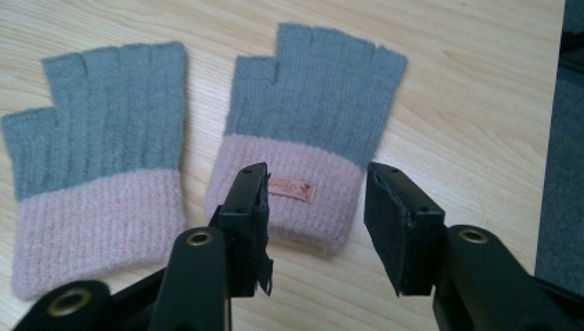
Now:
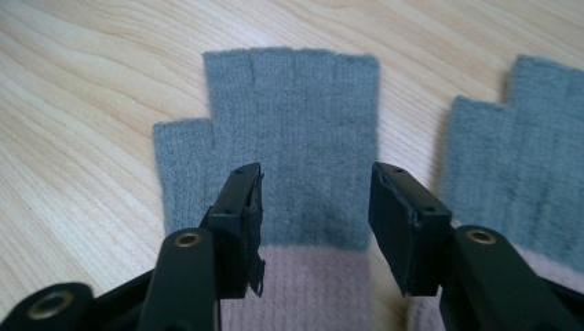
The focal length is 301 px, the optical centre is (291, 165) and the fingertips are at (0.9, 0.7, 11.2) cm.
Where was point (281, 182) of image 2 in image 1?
[106, 135]
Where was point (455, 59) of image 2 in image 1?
[244, 35]
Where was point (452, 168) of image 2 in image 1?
[235, 104]
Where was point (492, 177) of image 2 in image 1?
[262, 103]
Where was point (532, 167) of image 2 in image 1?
[288, 91]
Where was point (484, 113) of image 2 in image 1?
[255, 64]
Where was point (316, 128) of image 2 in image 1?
[136, 97]
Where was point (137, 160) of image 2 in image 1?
out of view
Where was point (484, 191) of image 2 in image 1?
[257, 112]
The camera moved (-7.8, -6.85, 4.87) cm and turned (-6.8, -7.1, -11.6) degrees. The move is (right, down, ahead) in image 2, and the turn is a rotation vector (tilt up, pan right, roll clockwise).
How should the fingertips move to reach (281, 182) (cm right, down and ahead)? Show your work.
Match in image 1: (106, 135)
Lens distortion: small
Without the rotation = (106, 135) rotated by (6.8, 7.1, 11.6) degrees = (163, 70)
Parallax in x = 163 - 281 = -118 px
Pixels from centre = 163 - 291 = -128 px
Depth = (focal length × move right - pixels from centre × move ahead) / parallax = (301 × (-7.8) - (-128) × 4.87) / (-118) = (-2347.8 - (-623.36)) / (-118) = -1724.44 / (-118) = 14.6 cm
Right of the camera = (x - centre x) × depth / focal length = (281 - 291) × 14.6 / 301 = -0.5 cm
Down from the camera = (y - centre y) × depth / focal length = (182 - 165) × 14.6 / 301 = 0.8 cm
From the fingertips = (right, down, depth) - fingertips = (-0.5, 0.8, 14.6) - (0.9, 0.7, 11.2) = (-1.4, 0.1, 3.4) cm
Between the fingers? no
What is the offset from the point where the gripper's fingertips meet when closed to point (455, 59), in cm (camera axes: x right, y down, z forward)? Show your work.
Match in image 1: (244, 35)
Lens distortion: small
Without the rotation = (244, 35) rotated by (6.8, 7.1, 11.6) degrees = (312, -12)
Parallax in x = 312 - 455 = -143 px
Pixels from centre = 312 - 291 = 21 px
Depth = (focal length × move right - pixels from centre × move ahead) / parallax = (301 × (-7.8) - 21 × 4.87) / (-143) = (-2347.8 - 102.27) / (-143) = -2450.07 / (-143) = 17.1 cm
Right of the camera = (x - centre x) × depth / focal length = (455 - 291) × 17.1 / 301 = 9.3 cm
Down from the camera = (y - centre y) × depth / focal length = (59 - 165) × 17.1 / 301 = -6.0 cm
From the fingertips = (right, down, depth) - fingertips = (9.3, -6.0, 17.1) - (0.9, 0.7, 11.2) = (8.4, -6.7, 5.9) cm
Between the fingers? no
